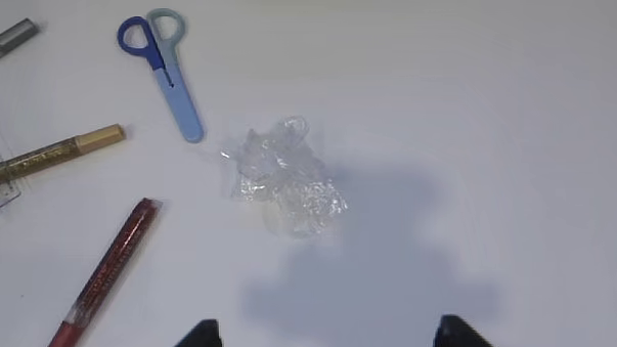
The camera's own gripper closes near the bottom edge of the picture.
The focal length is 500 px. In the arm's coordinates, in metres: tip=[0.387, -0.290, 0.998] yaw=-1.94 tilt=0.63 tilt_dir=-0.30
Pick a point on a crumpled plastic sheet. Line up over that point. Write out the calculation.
Crumpled plastic sheet: at (287, 189)
Where the gripper would land: (336, 328)
Error right in the picture: about -0.035 m
Error up in the picture: about 0.100 m
Picture right, in the arm's axes = (cos(yaw), sin(yaw)) = (cos(-1.94), sin(-1.94)) = (-0.361, -0.933)
Picture up, in the arm's axes = (-sin(yaw), cos(yaw)) = (0.933, -0.361)
Move = error right * picture right + error up * picture up = -0.035 * (-0.361, -0.933) + 0.100 * (0.933, -0.361) = (0.106, -0.003) m
Goal = tip + move = (0.387, -0.290) + (0.106, -0.003) = (0.493, -0.293) m
Distance to move = sqrt(0.106^2 + (-0.003)^2) = 0.106 m
Lined up to begin with (within 0.02 m)? 0.106 >= 0.02, so no
